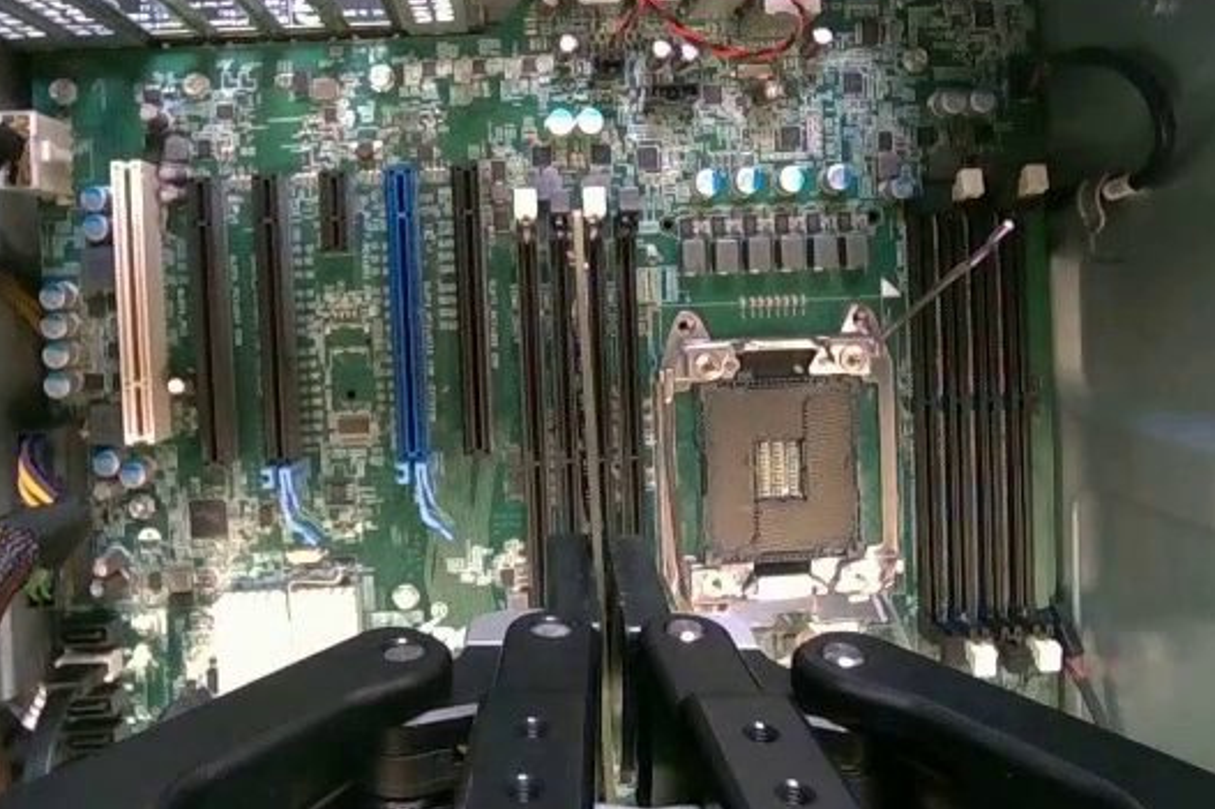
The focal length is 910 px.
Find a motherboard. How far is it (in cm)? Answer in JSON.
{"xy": [413, 310], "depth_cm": 28.3}
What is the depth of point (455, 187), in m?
0.28
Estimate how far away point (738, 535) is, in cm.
29.2
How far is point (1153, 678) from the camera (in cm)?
25.3
